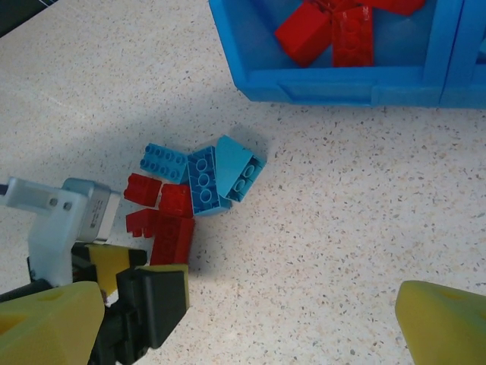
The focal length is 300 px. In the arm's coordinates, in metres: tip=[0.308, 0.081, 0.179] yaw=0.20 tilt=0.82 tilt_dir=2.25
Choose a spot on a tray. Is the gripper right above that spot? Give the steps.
Tray: at (334, 75)
Going straight down, the gripper lands at: (340, 274)
Offset right in the image ≈ 0.018 m (measured in the arm's xy plane; from this camera angle, the point appears left of the landing spot)
Offset up in the image ≈ 0.140 m
Image right, in the arm's axes = (cos(yaw), sin(yaw)) = (cos(0.20), sin(0.20)) = (0.980, 0.199)
Image up, in the arm's axes = (-sin(yaw), cos(yaw)) = (-0.199, 0.980)
Move = offset right × image right + offset up × image up = 0.018 × (0.980, 0.199) + 0.140 × (-0.199, 0.980) = (-0.010, 0.141) m
Target = tip + move = (0.308, 0.081) + (-0.010, 0.141) = (0.298, 0.222) m
Distance to move = √((-0.010)² + 0.141²) = 0.141 m
Lined up (within 0.02 m)? 0.141 ≥ 0.02, so no
